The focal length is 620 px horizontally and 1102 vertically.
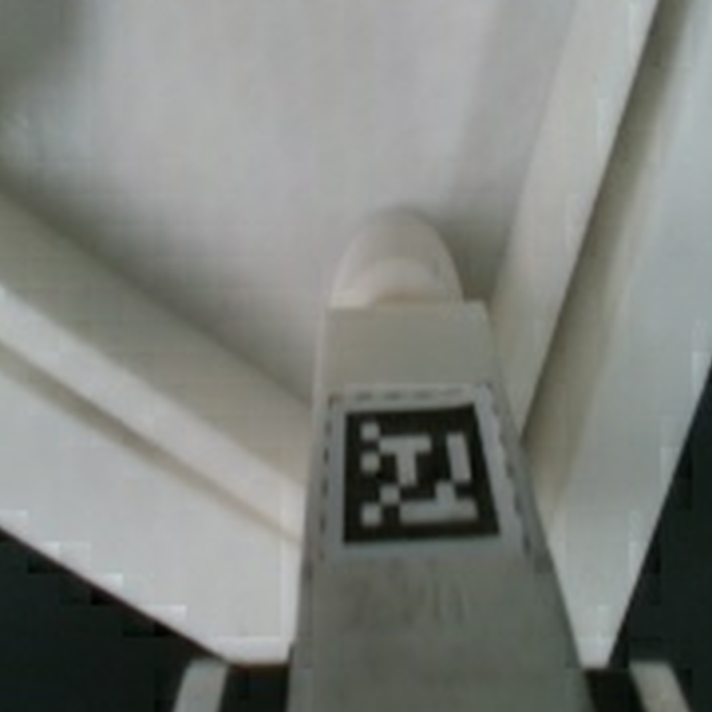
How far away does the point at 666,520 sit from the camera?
0.534ft

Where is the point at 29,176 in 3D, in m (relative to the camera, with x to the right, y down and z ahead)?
(-0.076, -0.024, 0.151)

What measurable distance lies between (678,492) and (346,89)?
10.4 cm

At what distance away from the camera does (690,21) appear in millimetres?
113

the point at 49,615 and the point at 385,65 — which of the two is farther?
the point at 49,615

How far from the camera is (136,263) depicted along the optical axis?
0.154 meters

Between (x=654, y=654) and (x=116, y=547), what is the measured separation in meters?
0.141

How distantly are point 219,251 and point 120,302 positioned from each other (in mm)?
24

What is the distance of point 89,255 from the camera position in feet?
0.505

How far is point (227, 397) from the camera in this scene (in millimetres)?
146

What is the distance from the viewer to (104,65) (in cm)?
14.5

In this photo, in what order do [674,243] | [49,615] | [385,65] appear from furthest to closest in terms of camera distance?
[49,615] → [385,65] → [674,243]

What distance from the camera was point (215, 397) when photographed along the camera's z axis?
0.144m

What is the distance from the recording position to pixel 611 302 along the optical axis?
12.4 cm

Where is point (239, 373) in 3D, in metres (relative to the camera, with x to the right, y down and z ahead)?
(-0.028, 0.002, 0.154)

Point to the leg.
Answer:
(417,496)

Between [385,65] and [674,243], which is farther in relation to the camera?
[385,65]
